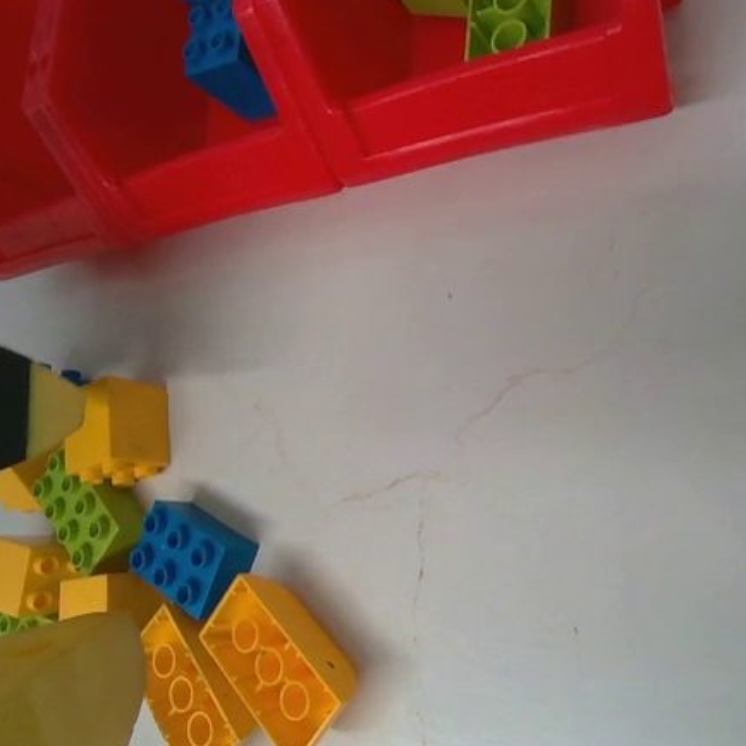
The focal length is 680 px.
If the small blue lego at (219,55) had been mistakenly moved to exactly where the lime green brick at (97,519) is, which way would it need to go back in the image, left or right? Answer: Right.
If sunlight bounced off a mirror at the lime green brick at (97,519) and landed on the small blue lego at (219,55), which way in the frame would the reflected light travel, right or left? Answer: Right.
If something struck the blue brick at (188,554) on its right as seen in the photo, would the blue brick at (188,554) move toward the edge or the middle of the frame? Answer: The edge.
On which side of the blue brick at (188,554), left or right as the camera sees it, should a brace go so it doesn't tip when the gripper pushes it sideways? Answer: Left.
